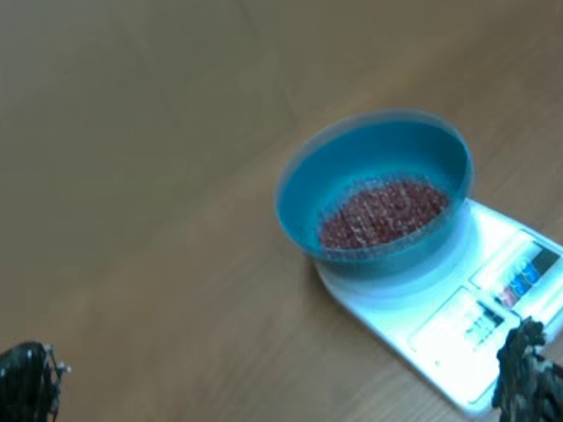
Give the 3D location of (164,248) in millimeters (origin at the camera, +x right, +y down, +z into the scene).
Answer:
(-153, 49, 616)

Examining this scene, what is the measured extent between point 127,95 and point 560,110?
1.606 ft

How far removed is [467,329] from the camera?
14.08 inches

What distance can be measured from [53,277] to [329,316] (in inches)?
14.38

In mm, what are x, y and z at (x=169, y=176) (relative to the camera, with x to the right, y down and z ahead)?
(-148, -46, 615)

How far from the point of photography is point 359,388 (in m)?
0.379

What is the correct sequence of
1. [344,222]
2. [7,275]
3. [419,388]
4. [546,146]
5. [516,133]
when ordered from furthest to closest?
[7,275] > [516,133] > [546,146] > [344,222] > [419,388]

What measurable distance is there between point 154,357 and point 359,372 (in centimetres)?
22.0

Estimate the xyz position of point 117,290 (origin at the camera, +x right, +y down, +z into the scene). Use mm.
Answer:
(-208, 100, 592)

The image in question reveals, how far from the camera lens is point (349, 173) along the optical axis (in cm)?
47.2

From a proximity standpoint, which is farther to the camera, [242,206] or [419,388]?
[242,206]

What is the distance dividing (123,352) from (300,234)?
9.86 inches

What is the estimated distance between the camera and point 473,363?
0.340 meters

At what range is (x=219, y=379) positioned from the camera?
438 mm

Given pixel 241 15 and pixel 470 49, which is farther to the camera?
pixel 470 49

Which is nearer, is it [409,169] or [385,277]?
[385,277]

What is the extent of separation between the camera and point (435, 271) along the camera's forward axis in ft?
1.247

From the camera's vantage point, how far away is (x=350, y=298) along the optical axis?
409 millimetres

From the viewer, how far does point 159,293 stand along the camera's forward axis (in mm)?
557

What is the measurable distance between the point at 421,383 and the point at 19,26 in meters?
0.504

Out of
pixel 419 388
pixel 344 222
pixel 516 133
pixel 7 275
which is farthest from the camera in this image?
pixel 7 275

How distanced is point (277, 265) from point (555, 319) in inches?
10.53

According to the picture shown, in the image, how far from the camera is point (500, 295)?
0.365m
